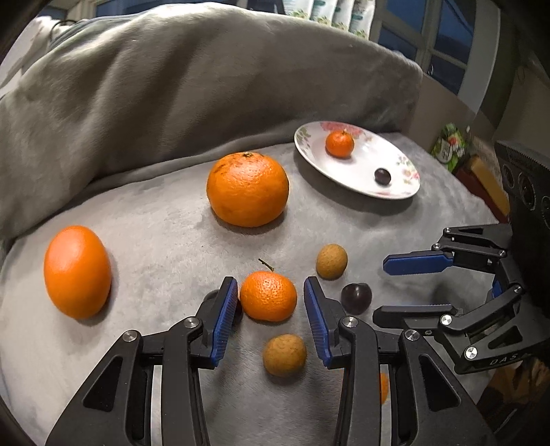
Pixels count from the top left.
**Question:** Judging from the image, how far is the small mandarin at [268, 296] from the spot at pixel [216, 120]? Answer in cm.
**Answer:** 21.2 centimetres

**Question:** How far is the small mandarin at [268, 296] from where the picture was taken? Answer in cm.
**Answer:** 12.0 centimetres

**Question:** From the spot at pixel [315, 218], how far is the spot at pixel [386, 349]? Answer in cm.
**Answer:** 15.1 centimetres

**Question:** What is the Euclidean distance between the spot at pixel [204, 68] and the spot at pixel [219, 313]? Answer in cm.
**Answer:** 23.2 centimetres

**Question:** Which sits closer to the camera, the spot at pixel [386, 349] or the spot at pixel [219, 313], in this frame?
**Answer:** the spot at pixel [386, 349]

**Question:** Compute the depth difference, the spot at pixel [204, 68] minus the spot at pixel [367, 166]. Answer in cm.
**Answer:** -9.9 centimetres

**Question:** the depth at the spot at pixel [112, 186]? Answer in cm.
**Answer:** 20.4 centimetres

